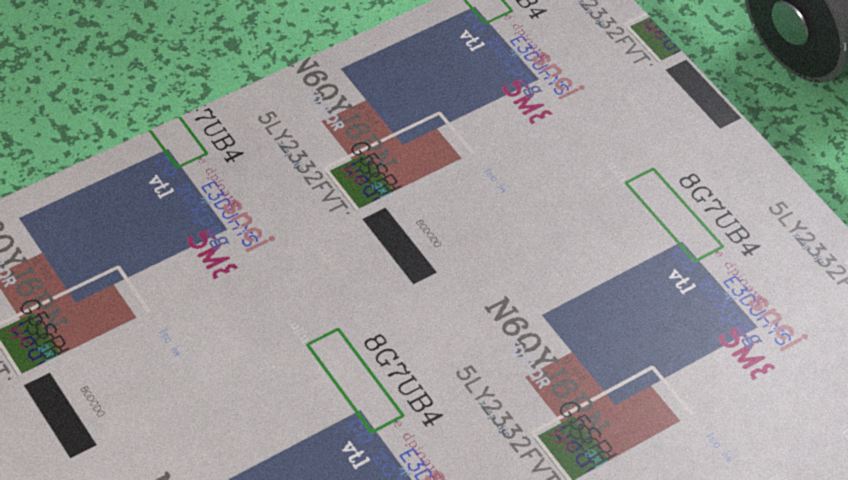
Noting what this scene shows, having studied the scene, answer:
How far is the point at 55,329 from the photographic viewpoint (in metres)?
0.484

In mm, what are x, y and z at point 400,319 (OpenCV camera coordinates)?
(-5, 17, 486)

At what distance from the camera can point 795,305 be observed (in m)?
0.490

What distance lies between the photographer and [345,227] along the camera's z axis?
501 millimetres

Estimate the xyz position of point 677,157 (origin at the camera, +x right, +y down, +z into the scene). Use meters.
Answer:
(0.057, -0.019, 0.514)

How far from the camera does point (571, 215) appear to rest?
50.4cm

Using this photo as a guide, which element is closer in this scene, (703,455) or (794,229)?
(703,455)

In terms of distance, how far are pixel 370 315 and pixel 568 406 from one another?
47mm

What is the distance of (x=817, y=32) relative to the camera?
0.528 meters

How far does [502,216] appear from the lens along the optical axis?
503 mm

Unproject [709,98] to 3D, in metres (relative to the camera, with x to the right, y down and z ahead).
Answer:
(0.065, -0.032, 0.525)

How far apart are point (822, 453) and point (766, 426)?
0.041 ft

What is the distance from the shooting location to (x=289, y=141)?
1.692 ft

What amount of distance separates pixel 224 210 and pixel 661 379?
0.103m

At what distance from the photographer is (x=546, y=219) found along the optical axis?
503 mm

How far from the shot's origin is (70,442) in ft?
1.531

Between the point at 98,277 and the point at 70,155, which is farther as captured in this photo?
the point at 70,155

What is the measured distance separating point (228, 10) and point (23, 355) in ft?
0.381

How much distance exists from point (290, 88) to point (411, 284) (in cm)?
6.2

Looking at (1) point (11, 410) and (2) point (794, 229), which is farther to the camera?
(2) point (794, 229)

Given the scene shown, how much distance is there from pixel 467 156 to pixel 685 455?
0.090m
